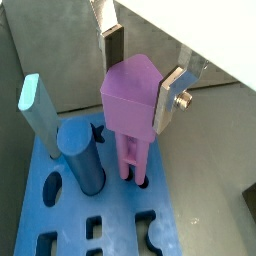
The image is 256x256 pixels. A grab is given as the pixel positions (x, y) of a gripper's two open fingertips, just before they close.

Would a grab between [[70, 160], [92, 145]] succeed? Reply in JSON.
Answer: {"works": false, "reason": "too_narrow"}

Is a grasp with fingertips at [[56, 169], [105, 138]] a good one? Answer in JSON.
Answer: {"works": true}

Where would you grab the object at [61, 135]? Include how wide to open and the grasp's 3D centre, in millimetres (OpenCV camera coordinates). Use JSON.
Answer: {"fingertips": [[58, 169], [103, 137]], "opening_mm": 63, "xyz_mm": [-56, 23, 202]}

